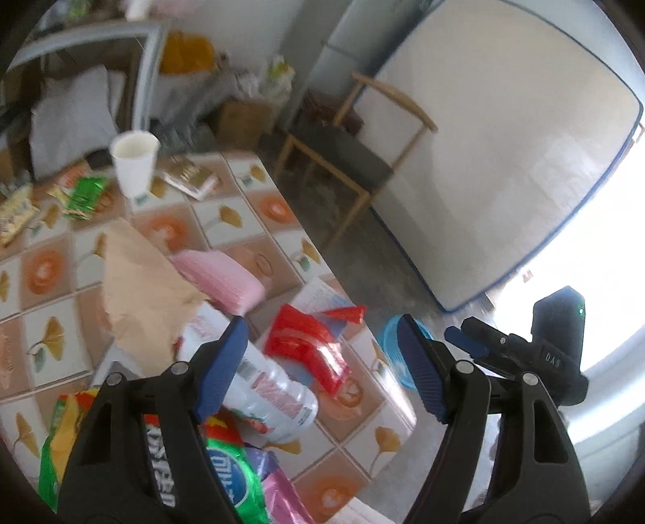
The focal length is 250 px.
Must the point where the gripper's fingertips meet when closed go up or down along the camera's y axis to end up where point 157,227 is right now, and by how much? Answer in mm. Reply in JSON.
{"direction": "up", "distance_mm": 75}

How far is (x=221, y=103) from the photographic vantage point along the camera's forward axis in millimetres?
1042

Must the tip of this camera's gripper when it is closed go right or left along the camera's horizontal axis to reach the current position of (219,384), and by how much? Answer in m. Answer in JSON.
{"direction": "left", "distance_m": 0.039}

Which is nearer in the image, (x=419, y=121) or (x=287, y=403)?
(x=287, y=403)

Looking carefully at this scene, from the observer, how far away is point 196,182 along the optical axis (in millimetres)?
333

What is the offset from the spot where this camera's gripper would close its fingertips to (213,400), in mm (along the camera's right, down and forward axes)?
(-39, 15, -61)

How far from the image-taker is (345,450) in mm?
218

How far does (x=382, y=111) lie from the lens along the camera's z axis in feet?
4.444

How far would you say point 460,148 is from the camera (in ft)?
3.466

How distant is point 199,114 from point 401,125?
3.697 ft

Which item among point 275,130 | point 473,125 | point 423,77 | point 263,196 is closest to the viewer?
point 263,196

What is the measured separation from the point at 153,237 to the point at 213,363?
0.279m

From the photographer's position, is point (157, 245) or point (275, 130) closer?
point (157, 245)

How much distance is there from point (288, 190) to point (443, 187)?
824mm

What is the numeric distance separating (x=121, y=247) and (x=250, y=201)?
260 millimetres

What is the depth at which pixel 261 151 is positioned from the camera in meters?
1.389

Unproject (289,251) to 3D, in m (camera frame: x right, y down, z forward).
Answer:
(-0.053, -0.009, 0.372)

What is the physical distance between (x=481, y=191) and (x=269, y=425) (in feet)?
4.189

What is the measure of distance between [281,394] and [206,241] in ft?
0.753

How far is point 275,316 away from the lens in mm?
294

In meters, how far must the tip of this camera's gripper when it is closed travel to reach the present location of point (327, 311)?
0.155

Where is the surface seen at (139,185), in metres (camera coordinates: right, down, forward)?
(-0.271, -0.106, 0.278)

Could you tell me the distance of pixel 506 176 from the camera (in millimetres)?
913

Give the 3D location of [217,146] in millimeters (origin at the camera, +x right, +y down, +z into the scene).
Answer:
(-546, -569, 1093)

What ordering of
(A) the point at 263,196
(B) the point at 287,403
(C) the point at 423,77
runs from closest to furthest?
1. (B) the point at 287,403
2. (A) the point at 263,196
3. (C) the point at 423,77

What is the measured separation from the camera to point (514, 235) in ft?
3.052
